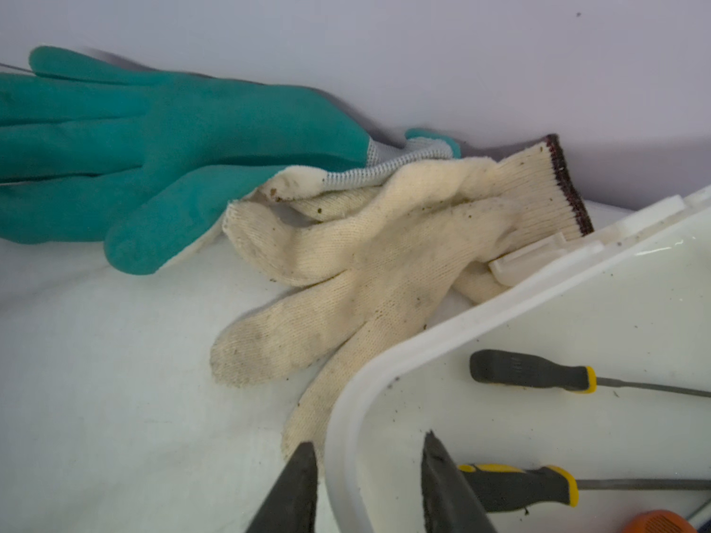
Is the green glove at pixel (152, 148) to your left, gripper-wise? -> yes
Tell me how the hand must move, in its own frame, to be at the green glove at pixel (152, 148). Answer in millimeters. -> left: 100 millimeters, up: 72 millimeters, forward: 94 millimeters
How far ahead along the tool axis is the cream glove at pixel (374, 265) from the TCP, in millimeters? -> 84 millimeters
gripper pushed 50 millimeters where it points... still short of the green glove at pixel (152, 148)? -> yes
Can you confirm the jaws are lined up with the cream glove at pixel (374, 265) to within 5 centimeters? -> yes
